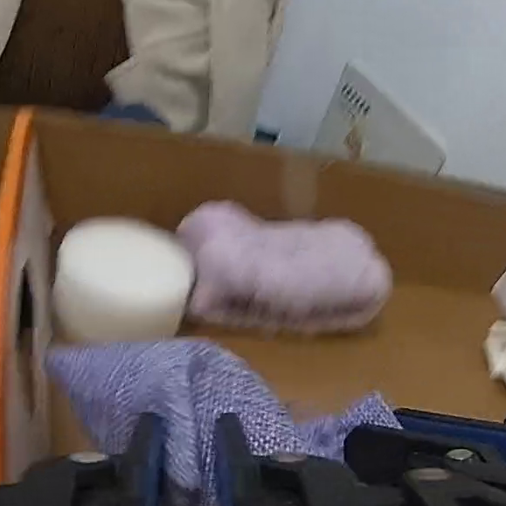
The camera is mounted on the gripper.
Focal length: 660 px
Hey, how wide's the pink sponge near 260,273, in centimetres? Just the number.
5.4
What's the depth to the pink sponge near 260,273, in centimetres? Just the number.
29.5
